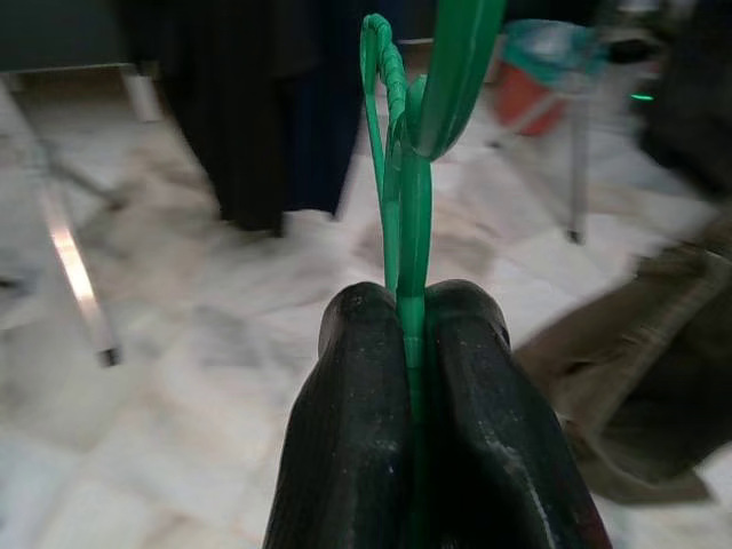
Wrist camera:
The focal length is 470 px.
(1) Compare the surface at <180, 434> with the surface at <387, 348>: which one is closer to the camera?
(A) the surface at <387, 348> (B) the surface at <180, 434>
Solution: A
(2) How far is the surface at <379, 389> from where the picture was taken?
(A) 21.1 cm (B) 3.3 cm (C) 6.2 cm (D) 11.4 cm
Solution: C
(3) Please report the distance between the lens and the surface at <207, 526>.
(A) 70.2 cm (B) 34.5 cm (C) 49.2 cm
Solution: A
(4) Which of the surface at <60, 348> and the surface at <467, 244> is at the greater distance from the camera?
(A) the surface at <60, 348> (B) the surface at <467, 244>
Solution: B
